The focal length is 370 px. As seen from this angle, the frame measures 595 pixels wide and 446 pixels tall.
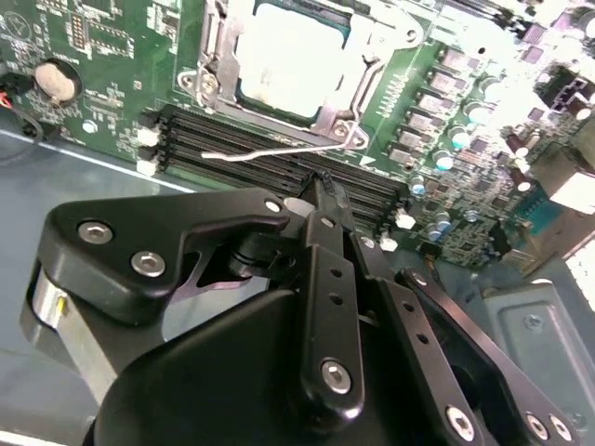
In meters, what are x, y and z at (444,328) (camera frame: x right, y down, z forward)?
(0.044, 0.032, 0.107)

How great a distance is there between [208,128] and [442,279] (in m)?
0.171

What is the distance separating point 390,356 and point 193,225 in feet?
0.183

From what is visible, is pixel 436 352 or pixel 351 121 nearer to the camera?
pixel 436 352

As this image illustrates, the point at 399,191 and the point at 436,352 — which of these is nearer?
the point at 436,352

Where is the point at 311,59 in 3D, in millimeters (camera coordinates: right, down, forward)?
(7, -73, 166)

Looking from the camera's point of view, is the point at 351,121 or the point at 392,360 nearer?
the point at 392,360

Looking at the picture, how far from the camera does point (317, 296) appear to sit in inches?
3.20

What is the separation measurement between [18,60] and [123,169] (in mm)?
74

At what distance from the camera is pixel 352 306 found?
0.085 meters

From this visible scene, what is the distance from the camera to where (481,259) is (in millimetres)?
244

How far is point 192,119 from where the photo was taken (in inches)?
7.80

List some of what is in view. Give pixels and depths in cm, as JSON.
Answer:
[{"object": "cpu", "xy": [292, 56], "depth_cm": 16.6}, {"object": "socket", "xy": [217, 56], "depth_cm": 17.1}, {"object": "motherboard", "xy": [112, 56], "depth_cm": 18.4}]

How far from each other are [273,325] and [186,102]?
0.505 feet

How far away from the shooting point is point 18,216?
0.177 m

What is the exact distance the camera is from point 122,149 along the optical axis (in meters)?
0.220

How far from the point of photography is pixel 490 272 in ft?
0.789

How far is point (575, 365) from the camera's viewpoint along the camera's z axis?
0.155 metres
